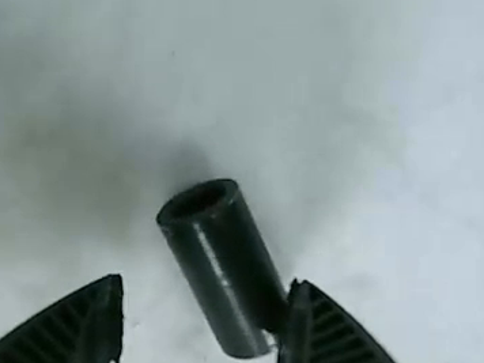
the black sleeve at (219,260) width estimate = 1.6cm.
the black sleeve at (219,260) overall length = 3.5cm.
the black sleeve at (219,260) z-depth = 11.3cm.
